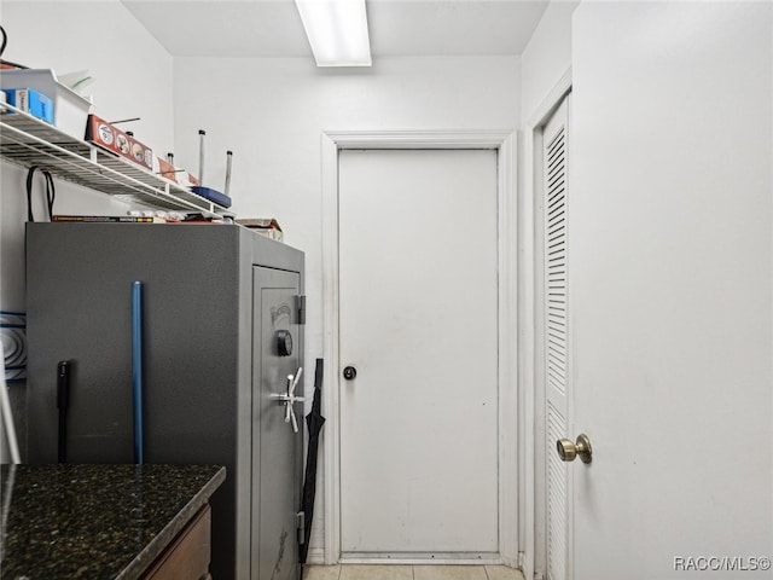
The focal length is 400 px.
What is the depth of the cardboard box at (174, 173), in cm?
138.2
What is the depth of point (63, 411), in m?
0.94
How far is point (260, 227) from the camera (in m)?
1.59
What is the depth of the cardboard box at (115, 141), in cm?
109.2
